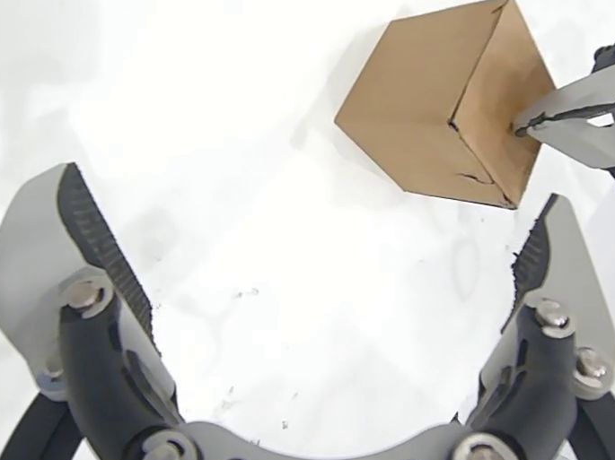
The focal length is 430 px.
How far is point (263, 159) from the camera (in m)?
0.226
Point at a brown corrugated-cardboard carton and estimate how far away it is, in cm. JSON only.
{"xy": [432, 108], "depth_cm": 20.2}
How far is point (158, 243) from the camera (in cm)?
19.7
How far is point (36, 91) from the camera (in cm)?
16.0
